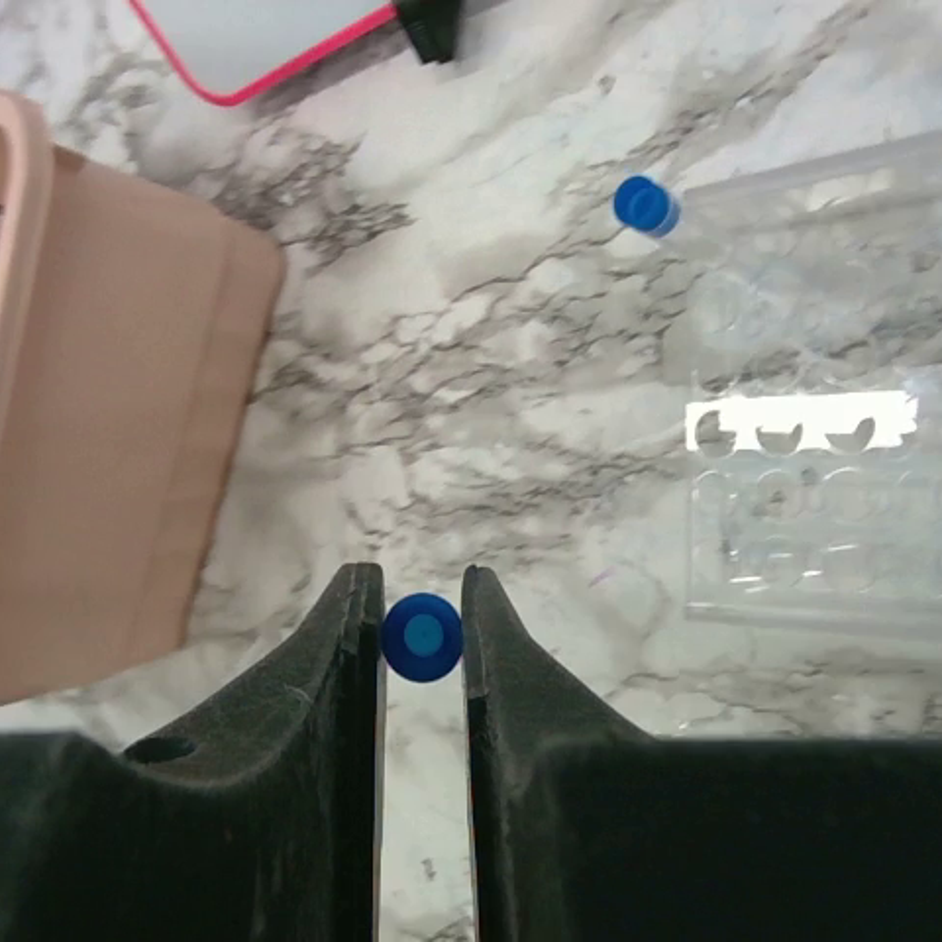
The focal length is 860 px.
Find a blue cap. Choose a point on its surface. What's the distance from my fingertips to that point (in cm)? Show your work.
Where the fingertips would meet: at (426, 584), depth ≈ 14.9 cm
Blue cap: at (644, 207), depth ≈ 21.4 cm
Forward = object depth - fingertip depth = 21.4 - 14.9 = 6.5 cm
Right of the fingertips ≈ 5.3 cm
Down from the fingertips ≈ -8.7 cm
Distance = sqrt(forward^2 + right^2 + down^2) = sqrt(6.5^2 + 5.3^2 + (-8.7)^2) = 12.1 cm
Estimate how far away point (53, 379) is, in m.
0.350
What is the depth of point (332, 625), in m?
0.111
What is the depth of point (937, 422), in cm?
24.7
